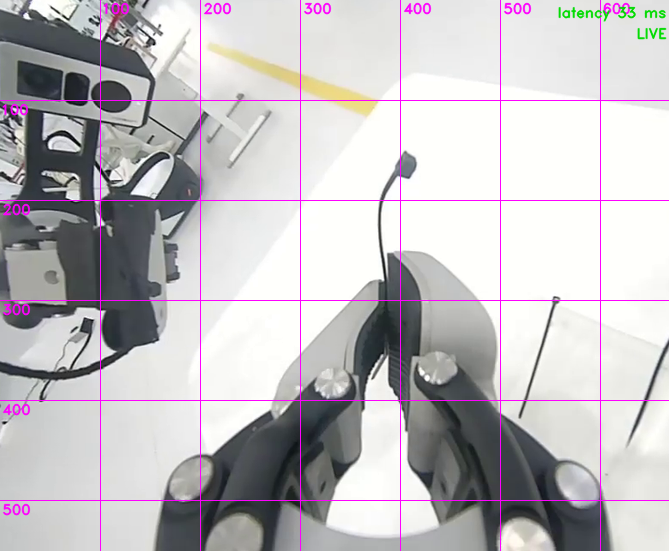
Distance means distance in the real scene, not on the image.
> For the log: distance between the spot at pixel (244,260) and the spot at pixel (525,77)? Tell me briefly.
About 1.561 m apart.
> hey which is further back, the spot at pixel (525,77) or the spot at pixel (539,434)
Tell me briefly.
The farther one is the spot at pixel (525,77).
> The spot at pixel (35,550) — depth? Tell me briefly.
Roughly 2.433 m from the viewpoint.
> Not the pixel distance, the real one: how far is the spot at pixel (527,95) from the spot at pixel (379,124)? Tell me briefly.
About 0.225 m, straight-line.
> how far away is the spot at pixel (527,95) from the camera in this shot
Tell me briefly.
0.404 m or so.
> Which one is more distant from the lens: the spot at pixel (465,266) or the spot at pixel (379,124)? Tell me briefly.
It would be the spot at pixel (379,124).
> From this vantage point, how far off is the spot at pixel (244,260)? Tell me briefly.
That's 2.130 m.
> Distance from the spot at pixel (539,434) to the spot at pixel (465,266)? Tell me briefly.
The distance is about 0.166 m.
